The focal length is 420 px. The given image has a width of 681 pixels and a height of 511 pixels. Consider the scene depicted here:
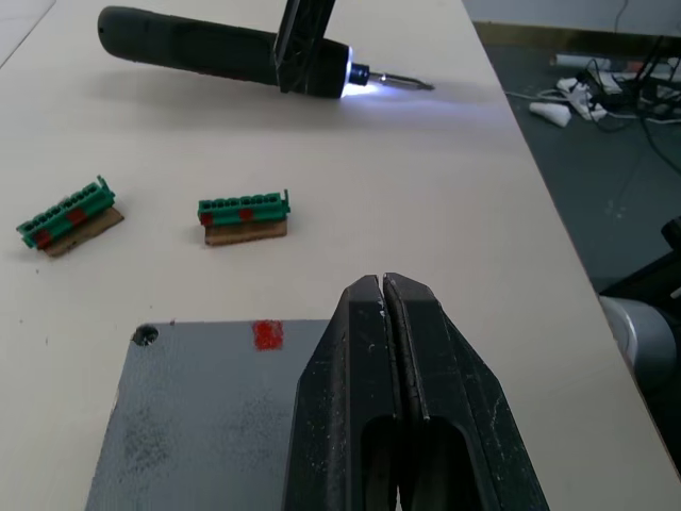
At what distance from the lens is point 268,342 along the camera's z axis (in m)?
0.127

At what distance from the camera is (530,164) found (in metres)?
0.267

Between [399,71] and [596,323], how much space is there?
23.1 centimetres

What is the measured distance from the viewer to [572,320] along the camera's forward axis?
0.197 meters

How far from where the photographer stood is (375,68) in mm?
326

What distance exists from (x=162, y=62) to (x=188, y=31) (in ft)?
0.098

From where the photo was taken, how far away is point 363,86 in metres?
0.304

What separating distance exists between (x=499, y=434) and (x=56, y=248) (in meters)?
0.221

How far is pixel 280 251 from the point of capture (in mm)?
214

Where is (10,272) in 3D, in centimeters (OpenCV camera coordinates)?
(-15.9, 0.8, 19.9)

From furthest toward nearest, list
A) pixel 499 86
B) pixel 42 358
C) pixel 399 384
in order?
1. pixel 499 86
2. pixel 42 358
3. pixel 399 384

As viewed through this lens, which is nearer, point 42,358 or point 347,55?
point 42,358

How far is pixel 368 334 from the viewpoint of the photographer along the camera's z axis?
0.228 ft

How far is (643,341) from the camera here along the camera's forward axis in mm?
326

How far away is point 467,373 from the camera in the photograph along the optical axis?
0.064m

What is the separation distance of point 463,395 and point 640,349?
0.346 metres

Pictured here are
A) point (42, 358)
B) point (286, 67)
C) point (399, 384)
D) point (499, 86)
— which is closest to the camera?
point (399, 384)

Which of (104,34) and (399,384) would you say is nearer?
(399,384)

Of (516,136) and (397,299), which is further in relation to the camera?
(516,136)

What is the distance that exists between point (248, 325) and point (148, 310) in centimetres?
8.4

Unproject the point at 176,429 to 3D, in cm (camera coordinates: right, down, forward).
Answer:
(-4.4, 4.7, 11.1)

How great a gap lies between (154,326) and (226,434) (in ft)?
0.136

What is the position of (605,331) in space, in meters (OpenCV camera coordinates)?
(0.125, 0.036, 0.195)
